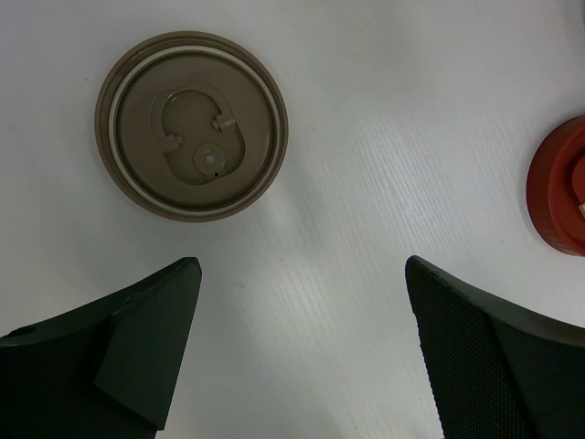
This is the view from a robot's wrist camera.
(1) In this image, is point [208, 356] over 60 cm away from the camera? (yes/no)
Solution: No
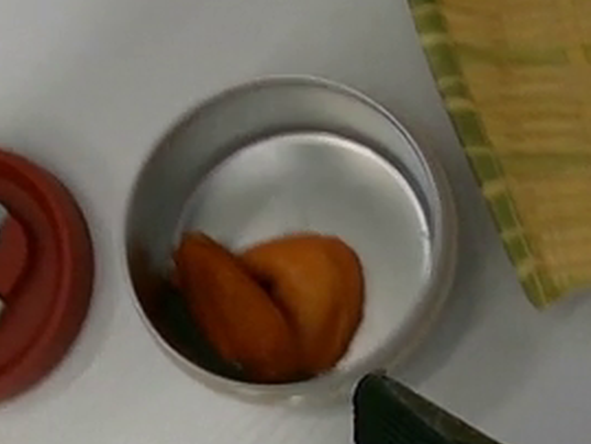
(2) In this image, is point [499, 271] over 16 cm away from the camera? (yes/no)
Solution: Yes
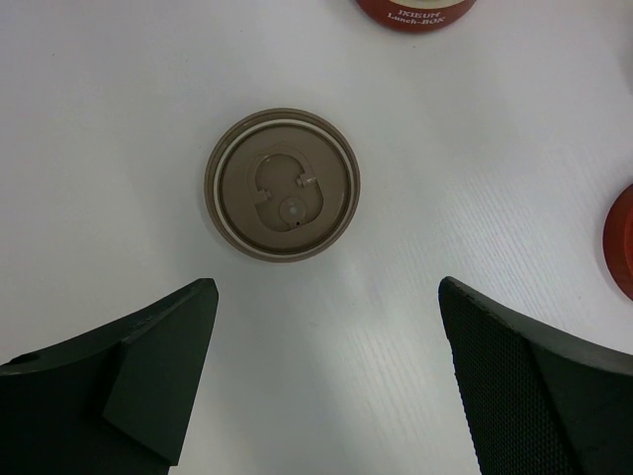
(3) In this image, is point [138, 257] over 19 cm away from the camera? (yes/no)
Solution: Yes
